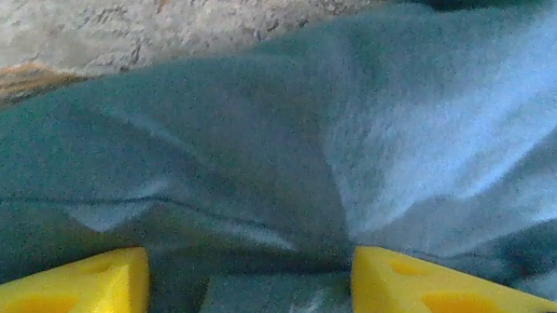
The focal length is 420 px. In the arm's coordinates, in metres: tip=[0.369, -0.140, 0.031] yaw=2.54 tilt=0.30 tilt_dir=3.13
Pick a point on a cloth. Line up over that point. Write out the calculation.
Cloth: pixel (413, 126)
Where the gripper would land: (250, 271)
Offset right in the picture: about 0.029 m
Offset up in the picture: about 0.034 m
Picture right, in the arm's axes = (cos(yaw), sin(yaw)) = (cos(2.54), sin(2.54)) = (-0.824, 0.566)
Picture up, in the arm's axes = (-sin(yaw), cos(yaw)) = (-0.566, -0.824)
Move = offset right * picture right + offset up * picture up = 0.029 * (-0.824, 0.566) + 0.034 * (-0.566, -0.824) = (-0.043, -0.012) m
Target = tip + move = (0.369, -0.140) + (-0.043, -0.012) = (0.326, -0.152) m
Distance to move = sqrt((-0.043)^2 + (-0.012)^2) = 0.045 m
Lined up before moving (within 0.02 m)? 0.045 >= 0.02, so no
